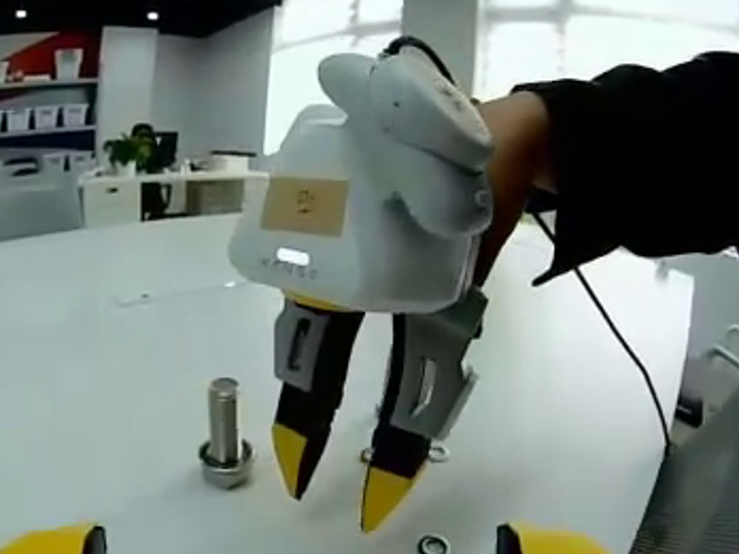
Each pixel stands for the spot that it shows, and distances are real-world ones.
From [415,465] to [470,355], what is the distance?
33.1 cm

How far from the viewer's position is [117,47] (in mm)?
4483

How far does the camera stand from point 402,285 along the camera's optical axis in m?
0.122

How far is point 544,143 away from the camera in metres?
0.198

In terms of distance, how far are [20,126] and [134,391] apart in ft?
17.932

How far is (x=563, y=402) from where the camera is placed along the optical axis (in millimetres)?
419

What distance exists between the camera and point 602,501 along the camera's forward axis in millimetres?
274

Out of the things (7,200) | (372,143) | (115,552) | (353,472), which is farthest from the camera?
(7,200)

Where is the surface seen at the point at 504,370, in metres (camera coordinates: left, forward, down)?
(-0.151, 0.475, 0.098)

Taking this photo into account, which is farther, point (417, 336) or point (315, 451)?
point (315, 451)

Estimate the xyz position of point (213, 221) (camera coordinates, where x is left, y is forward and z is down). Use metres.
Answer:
(0.415, 1.158, -0.156)

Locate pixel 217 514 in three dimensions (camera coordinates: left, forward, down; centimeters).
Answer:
(8.5, 22.2, 13.7)

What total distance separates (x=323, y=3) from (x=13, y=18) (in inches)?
142.08

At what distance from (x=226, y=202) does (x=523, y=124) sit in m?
3.716

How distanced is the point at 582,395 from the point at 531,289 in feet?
1.402

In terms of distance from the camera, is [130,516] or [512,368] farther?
[512,368]

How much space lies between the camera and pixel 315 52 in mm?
3909

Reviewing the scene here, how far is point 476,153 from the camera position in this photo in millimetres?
108

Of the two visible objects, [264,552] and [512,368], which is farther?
[512,368]

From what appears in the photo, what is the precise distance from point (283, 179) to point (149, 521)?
0.207 m

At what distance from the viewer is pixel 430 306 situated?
135 millimetres

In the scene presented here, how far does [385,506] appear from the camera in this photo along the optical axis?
19.2cm

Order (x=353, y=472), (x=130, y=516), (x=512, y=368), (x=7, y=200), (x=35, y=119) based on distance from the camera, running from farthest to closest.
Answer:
(x=35, y=119)
(x=7, y=200)
(x=512, y=368)
(x=353, y=472)
(x=130, y=516)
